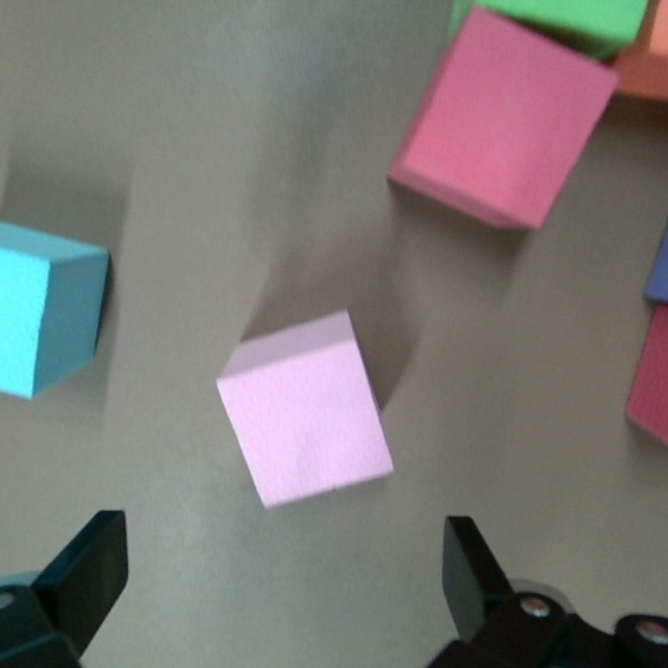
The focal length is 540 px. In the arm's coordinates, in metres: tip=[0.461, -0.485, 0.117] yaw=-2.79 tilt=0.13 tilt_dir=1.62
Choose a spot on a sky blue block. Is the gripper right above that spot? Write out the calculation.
Sky blue block: at (2, 298)
Going straight down, the gripper lands at: (301, 457)
Offset right in the image: about -0.119 m
Offset up in the image: about 0.068 m
Image right, in the arm's axes = (cos(yaw), sin(yaw)) = (cos(-2.79), sin(-2.79)) = (-0.939, -0.344)
Image up, in the arm's axes = (-sin(yaw), cos(yaw)) = (0.344, -0.939)
Move = offset right * image right + offset up * image up = -0.119 * (-0.939, -0.344) + 0.068 * (0.344, -0.939) = (0.135, -0.023) m
New position = tip + move = (0.461, -0.485) + (0.135, -0.023) = (0.596, -0.508) m
Distance to move = sqrt(0.135^2 + (-0.023)^2) = 0.137 m
Lined up (within 0.02 m)? 0.137 >= 0.02, so no
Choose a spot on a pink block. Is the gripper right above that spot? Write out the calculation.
Pink block: at (295, 390)
Going straight down, the gripper lands at: (301, 457)
Offset right in the image: about -0.001 m
Offset up in the image: about 0.029 m
Image right, in the arm's axes = (cos(yaw), sin(yaw)) = (cos(-2.79), sin(-2.79)) = (-0.939, -0.344)
Image up, in the arm's axes = (-sin(yaw), cos(yaw)) = (0.344, -0.939)
Move = offset right * image right + offset up * image up = -0.001 * (-0.939, -0.344) + 0.029 * (0.344, -0.939) = (0.011, -0.027) m
New position = tip + move = (0.461, -0.485) + (0.011, -0.027) = (0.472, -0.512) m
Distance to move = sqrt(0.011^2 + (-0.027)^2) = 0.029 m
Lined up (within 0.02 m)? 0.029 >= 0.02, so no
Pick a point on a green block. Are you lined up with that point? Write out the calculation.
Green block: at (596, 28)
Going straight down, the gripper lands at: (301, 457)
Offset right in the image: about 0.107 m
Offset up in the image: about 0.161 m
Image right, in the arm's axes = (cos(yaw), sin(yaw)) = (cos(-2.79), sin(-2.79)) = (-0.939, -0.344)
Image up, in the arm's axes = (-sin(yaw), cos(yaw)) = (0.344, -0.939)
Move = offset right * image right + offset up * image up = 0.107 * (-0.939, -0.344) + 0.161 * (0.344, -0.939) = (-0.045, -0.188) m
New position = tip + move = (0.461, -0.485) + (-0.045, -0.188) = (0.416, -0.673) m
Distance to move = sqrt((-0.045)^2 + (-0.188)^2) = 0.193 m
Lined up (within 0.02 m)? 0.193 >= 0.02, so no
